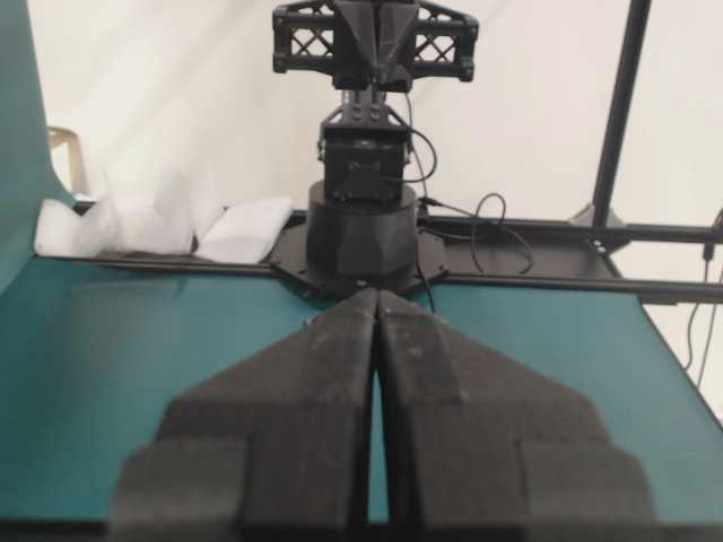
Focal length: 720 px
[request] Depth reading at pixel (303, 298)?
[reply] 71.3 centimeters
